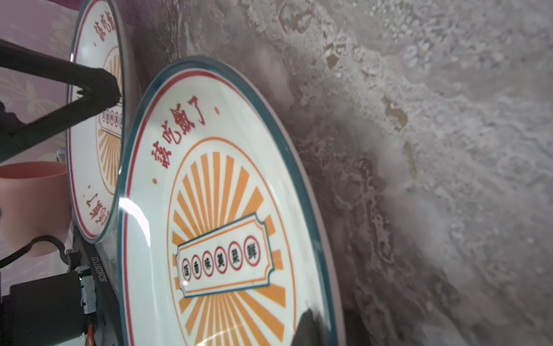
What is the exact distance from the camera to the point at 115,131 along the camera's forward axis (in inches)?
11.64

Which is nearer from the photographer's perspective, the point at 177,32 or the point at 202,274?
the point at 202,274

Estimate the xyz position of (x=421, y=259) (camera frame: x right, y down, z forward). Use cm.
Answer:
(4.3, 2.4, 8.2)

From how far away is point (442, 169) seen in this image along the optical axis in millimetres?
77

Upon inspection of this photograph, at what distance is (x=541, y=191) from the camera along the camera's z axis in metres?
0.059

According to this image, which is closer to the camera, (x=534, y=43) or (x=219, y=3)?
(x=534, y=43)

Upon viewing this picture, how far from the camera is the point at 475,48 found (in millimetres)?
69

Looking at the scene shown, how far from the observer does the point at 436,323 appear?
3.12 inches

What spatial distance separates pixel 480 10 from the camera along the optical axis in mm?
67

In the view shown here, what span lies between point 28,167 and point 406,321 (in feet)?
1.741

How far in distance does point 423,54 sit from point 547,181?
45 millimetres

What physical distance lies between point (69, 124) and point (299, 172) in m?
0.150

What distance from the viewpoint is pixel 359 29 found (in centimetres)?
9.7

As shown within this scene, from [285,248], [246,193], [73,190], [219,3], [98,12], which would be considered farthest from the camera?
[73,190]

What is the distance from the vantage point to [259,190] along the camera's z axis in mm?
131

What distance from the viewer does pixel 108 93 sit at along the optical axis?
174 mm

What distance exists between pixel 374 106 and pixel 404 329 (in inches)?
2.61

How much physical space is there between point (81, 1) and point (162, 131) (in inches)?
12.15

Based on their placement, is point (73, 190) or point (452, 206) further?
point (73, 190)

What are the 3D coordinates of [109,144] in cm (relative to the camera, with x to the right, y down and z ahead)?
(-15.3, -2.6, 31.0)

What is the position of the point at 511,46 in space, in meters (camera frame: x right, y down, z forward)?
(0.058, -0.029, 0.062)

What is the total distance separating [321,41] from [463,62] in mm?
54

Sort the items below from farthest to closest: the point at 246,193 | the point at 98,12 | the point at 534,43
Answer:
the point at 98,12
the point at 246,193
the point at 534,43
